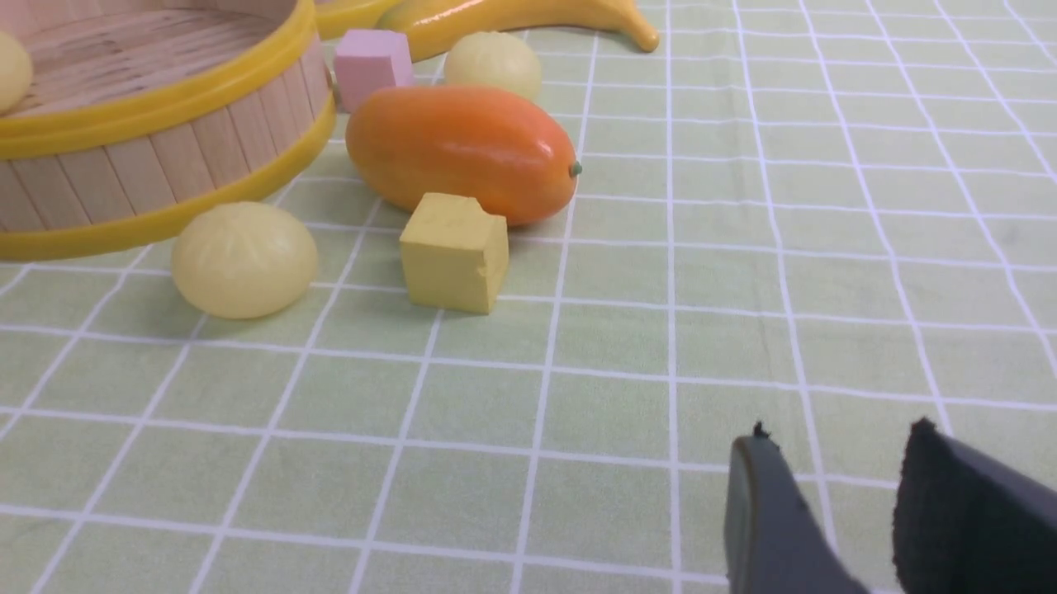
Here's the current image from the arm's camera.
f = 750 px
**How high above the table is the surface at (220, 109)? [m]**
About 0.052 m.

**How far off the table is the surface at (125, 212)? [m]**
About 0.018 m.

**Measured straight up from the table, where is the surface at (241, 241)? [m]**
About 0.036 m.

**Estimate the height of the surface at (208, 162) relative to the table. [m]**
About 0.030 m.

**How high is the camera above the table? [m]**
About 0.215 m.

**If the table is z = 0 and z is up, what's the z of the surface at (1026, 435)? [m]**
About 0.000 m.

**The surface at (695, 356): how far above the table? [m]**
About 0.000 m.

